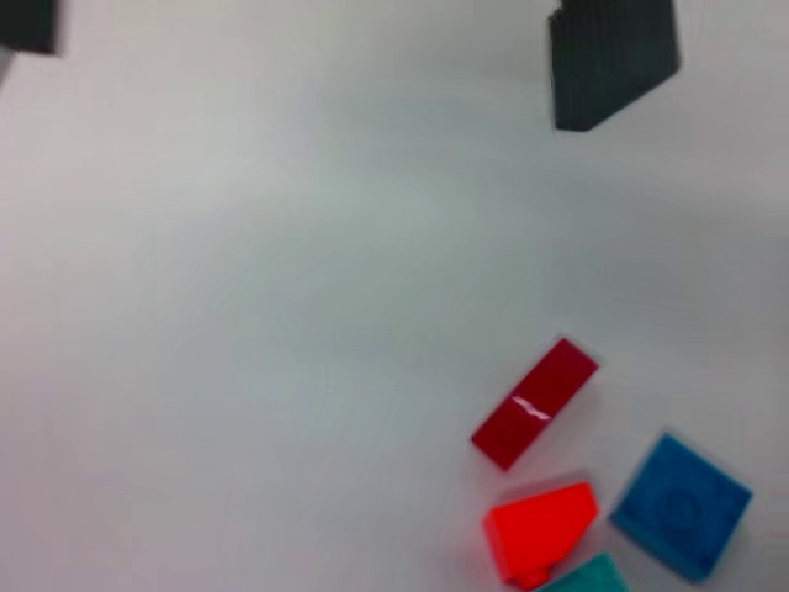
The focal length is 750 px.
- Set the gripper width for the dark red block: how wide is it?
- About 1.5 cm.
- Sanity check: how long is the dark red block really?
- About 4.7 cm.
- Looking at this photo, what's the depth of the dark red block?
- About 23.9 cm.
